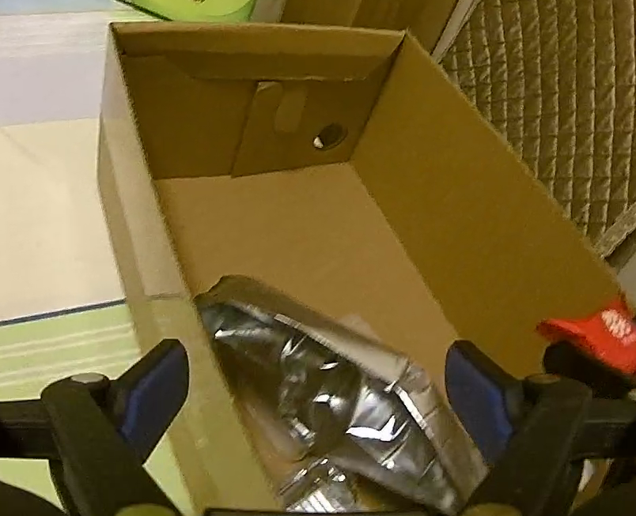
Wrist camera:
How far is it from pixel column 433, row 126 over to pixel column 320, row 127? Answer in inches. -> Roughly 3.5 in.
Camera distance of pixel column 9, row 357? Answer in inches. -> About 11.5 in.
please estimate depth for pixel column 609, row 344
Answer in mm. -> The camera is 206 mm from pixel column 609, row 344.
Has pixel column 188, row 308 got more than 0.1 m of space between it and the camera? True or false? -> true
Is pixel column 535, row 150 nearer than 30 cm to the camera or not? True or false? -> false
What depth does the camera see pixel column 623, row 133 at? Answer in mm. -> Approximately 643 mm.
